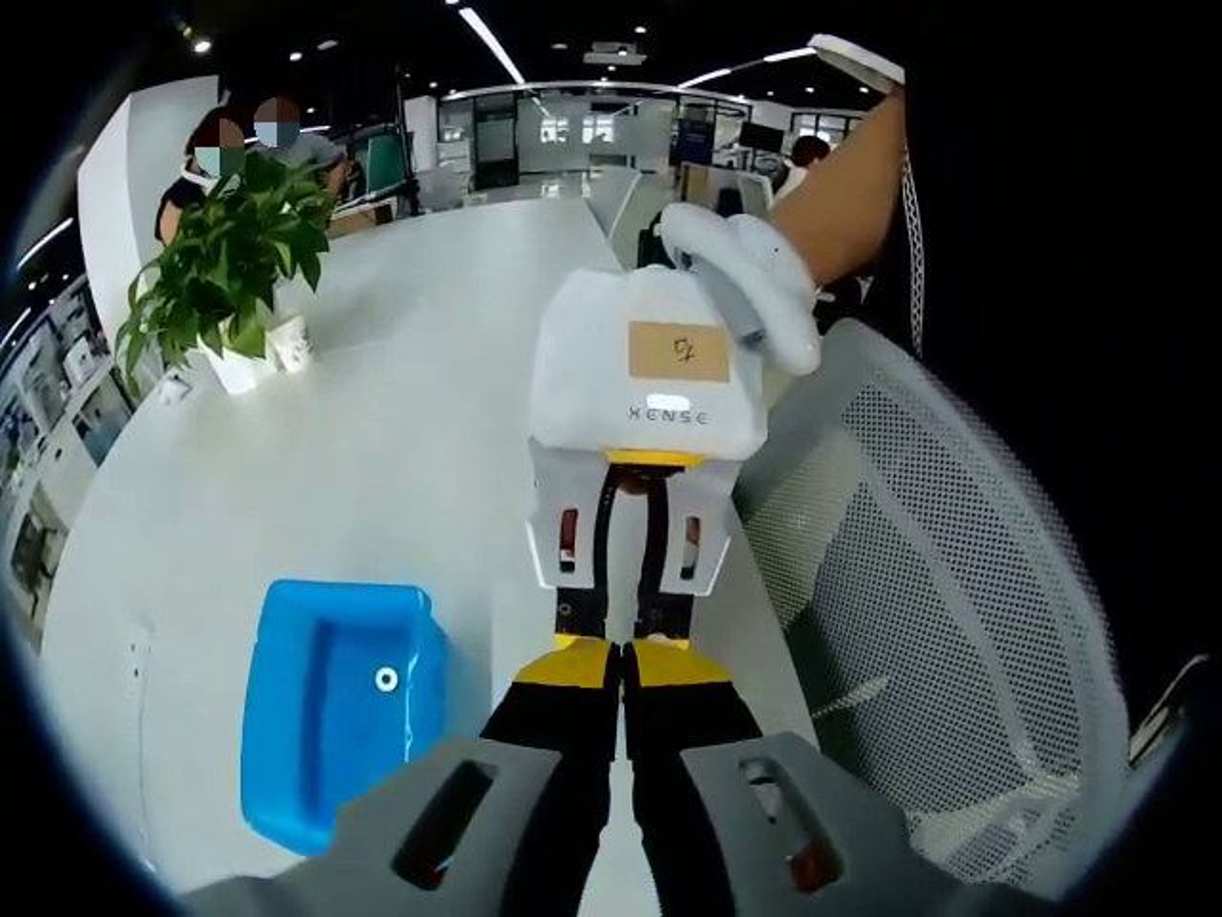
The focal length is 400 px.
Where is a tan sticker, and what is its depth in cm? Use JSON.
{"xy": [663, 352], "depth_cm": 9.5}
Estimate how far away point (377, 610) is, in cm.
19.4
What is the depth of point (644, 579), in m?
0.168
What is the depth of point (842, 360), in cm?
24.3
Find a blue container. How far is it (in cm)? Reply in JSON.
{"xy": [346, 686], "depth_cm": 18.1}
